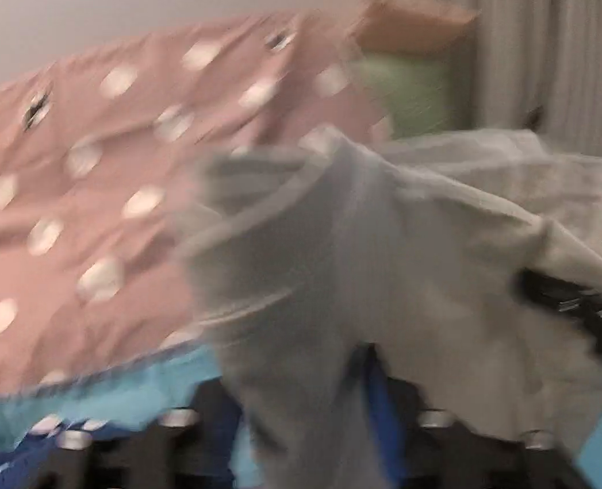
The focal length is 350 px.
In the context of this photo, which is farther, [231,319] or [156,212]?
[156,212]

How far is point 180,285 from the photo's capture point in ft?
1.743

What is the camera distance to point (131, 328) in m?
0.451

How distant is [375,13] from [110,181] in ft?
2.582

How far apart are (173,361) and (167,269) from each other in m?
0.168

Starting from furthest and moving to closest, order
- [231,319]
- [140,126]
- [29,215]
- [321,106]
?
[321,106], [140,126], [29,215], [231,319]

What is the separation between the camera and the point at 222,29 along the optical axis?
752 mm

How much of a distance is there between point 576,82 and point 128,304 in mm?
1162

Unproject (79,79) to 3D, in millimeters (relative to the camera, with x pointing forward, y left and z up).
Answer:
(620, 496, 379)

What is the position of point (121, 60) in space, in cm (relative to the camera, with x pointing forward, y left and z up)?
(65.9, 41.1, 42.9)

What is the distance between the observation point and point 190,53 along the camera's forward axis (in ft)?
2.351

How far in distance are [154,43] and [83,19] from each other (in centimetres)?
21.2

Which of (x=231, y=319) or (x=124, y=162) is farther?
(x=124, y=162)

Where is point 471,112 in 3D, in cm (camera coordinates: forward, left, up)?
(106.6, -58.7, 46.2)

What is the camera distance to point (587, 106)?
0.667 m

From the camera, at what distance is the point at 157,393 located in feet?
1.316

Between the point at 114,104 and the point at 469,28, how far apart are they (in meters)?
1.052

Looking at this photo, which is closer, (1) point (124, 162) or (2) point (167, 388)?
(2) point (167, 388)

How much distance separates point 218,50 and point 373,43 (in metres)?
0.446

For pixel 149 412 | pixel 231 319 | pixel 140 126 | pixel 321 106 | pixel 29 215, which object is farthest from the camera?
pixel 321 106

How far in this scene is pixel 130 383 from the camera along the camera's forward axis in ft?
1.333

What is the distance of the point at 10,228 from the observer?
1.697ft

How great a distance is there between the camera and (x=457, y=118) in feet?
3.664
